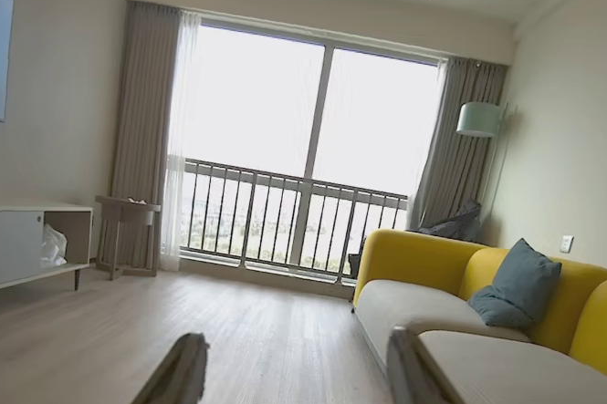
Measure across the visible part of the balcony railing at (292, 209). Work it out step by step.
Physical size ~ 77.2 cm
Edges: (282, 268), (298, 177)
Size in the image = sqrt((298 - 282)**2 + (268 - 177)**2) = 92 px
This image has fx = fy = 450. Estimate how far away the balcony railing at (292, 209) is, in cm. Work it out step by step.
Depth = focal length * physical size / size in the image = 450 * 77.2 / 92 = 377.6 cm
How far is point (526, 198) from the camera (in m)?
2.724
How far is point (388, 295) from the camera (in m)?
2.191
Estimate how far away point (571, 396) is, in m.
1.036
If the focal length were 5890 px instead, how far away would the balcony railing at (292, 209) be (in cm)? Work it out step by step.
Depth = focal length * physical size / size in the image = 5890 * 77.2 / 92 = 4942.5 cm
